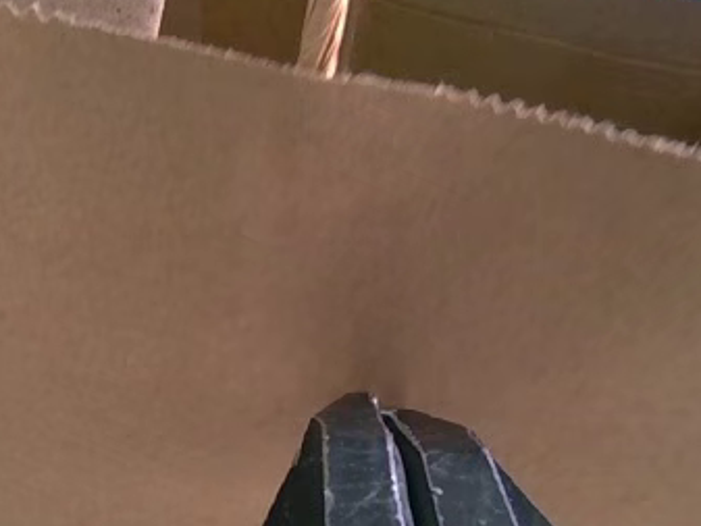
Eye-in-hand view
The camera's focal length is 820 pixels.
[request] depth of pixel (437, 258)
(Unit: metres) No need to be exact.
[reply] 0.09 metres
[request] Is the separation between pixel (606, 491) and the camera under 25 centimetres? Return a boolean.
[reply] true
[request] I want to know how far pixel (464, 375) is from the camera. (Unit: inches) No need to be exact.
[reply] 4 inches
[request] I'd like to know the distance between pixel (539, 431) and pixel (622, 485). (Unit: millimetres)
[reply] 15 millimetres
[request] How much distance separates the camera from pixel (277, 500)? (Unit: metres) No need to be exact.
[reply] 0.08 metres
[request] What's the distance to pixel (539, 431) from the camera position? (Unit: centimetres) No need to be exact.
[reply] 10 centimetres
